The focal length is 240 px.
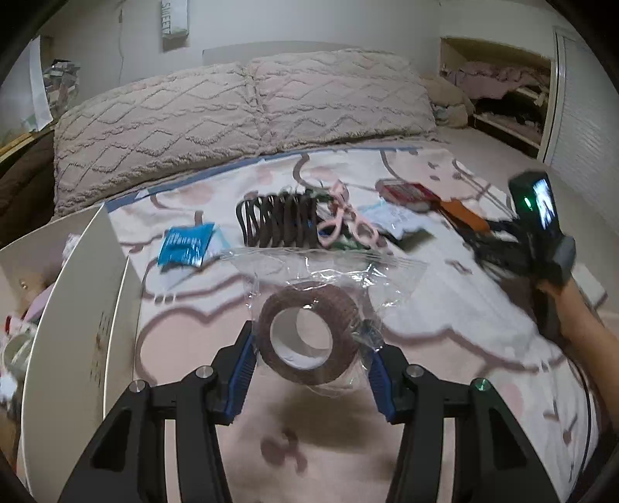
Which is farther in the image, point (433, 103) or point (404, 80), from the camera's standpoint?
point (433, 103)

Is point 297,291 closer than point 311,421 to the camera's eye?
Yes

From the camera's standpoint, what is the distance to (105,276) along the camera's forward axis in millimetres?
157

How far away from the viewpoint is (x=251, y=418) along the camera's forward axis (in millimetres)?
142

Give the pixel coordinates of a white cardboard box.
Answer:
[73, 329]

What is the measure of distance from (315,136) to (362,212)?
1.344 feet

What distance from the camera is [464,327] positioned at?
18.0 cm

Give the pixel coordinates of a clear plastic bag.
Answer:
(329, 271)

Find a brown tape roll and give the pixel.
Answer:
(307,334)

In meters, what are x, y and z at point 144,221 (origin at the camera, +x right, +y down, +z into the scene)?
(-0.269, -0.073, 0.322)

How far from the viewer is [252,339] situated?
0.329 feet

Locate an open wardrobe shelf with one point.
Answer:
[499,89]

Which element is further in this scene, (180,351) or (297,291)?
(180,351)

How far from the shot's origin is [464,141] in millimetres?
731

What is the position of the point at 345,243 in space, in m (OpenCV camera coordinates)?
(0.041, -0.023, 0.248)

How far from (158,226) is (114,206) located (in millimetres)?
154

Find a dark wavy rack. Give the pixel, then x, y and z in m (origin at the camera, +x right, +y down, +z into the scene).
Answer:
[279,220], at (-0.031, -0.050, 0.259)

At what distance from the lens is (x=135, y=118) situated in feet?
1.343

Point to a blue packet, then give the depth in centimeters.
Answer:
(185, 245), 25.2 centimeters

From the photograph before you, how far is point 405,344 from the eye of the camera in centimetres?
17.7

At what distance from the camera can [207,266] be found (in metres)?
0.257

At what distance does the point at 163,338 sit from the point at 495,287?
35.8cm

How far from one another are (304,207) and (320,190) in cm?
13.2
